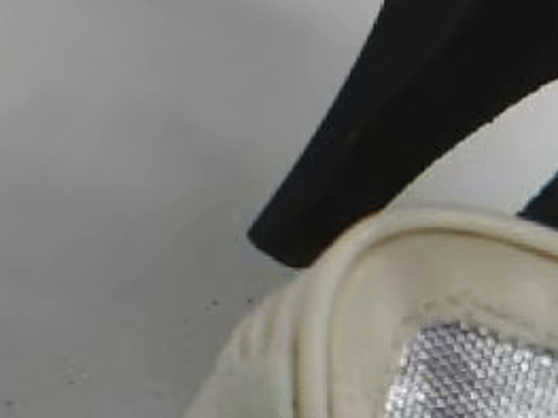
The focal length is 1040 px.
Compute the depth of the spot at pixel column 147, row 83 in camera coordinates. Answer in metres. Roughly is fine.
The spot at pixel column 147, row 83 sits about 0.30 m away.

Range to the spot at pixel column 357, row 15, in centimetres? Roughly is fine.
I'd say 32 cm.

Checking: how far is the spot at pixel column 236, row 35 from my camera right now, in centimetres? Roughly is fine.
About 31 cm from the camera.

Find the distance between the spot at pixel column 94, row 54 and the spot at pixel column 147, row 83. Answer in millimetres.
The distance is about 17 mm.

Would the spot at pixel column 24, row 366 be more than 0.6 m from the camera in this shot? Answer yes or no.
no

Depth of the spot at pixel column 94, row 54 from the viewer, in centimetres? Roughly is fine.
That's 30 cm.

